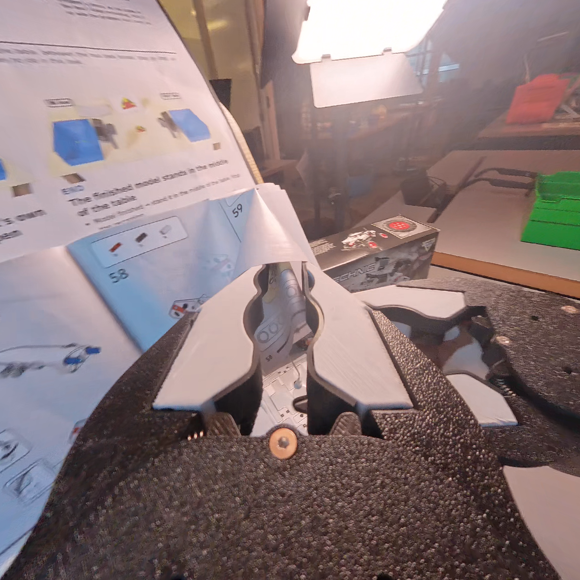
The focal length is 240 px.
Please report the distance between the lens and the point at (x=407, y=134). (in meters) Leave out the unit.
2.179
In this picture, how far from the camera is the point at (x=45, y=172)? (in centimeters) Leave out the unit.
14.1
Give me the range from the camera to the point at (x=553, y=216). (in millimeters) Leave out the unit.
480
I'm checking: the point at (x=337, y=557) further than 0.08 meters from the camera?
no
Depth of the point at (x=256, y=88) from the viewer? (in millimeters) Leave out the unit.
3750
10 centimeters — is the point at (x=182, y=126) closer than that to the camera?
no
